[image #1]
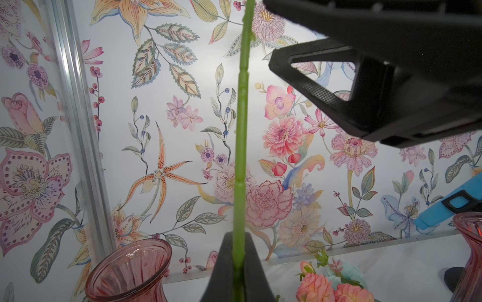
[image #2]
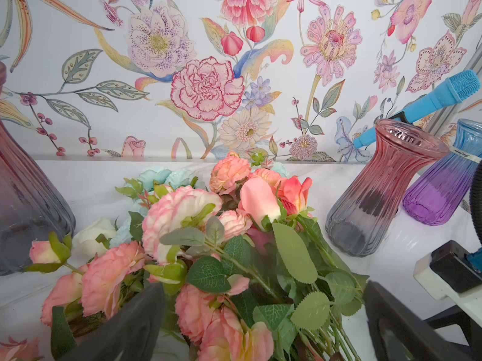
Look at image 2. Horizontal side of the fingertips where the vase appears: left
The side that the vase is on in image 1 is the left.
